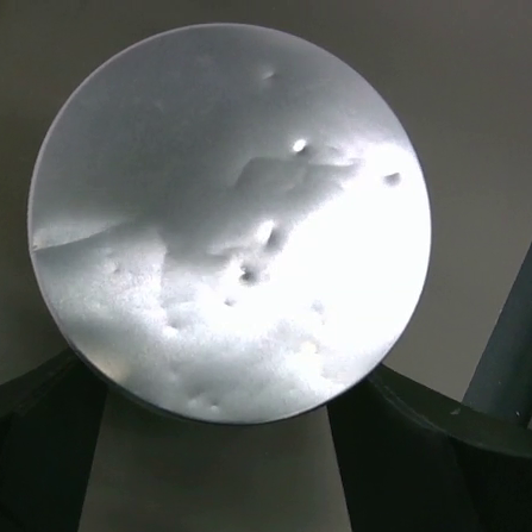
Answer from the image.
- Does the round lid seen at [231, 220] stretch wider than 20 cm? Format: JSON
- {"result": false}
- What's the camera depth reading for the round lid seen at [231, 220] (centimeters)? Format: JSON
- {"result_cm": 8.9}
